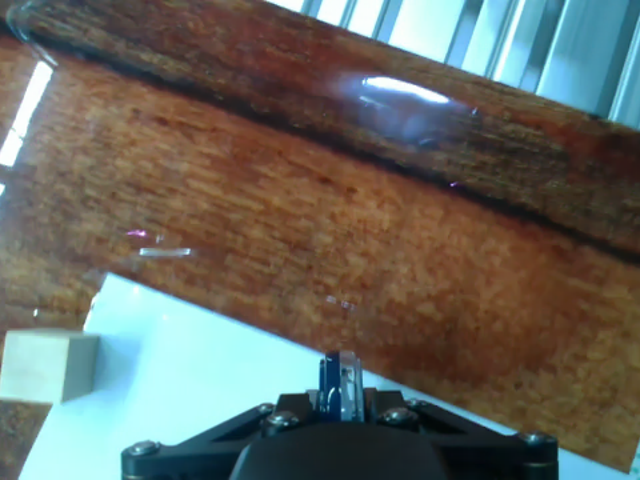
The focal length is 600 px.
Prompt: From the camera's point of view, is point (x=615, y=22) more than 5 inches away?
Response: Yes.

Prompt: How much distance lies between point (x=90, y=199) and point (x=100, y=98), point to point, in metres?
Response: 0.053 metres.

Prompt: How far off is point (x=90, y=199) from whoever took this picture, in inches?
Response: 12.3 inches.

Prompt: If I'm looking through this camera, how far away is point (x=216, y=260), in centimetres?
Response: 30.5 centimetres.

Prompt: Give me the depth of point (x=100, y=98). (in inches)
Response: 12.5 inches.

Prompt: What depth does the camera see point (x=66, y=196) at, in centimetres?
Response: 31.5 centimetres.

